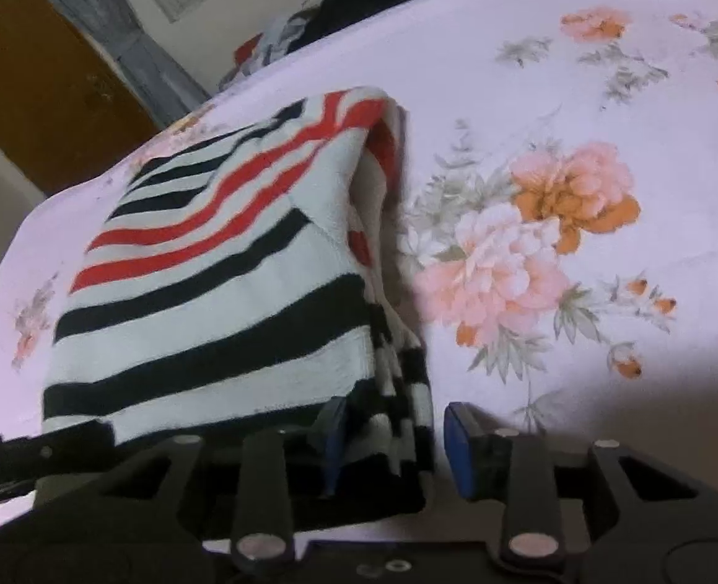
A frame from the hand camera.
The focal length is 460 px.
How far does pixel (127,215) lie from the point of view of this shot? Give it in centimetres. 29.5 centimeters, roughly.
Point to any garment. (211,280)
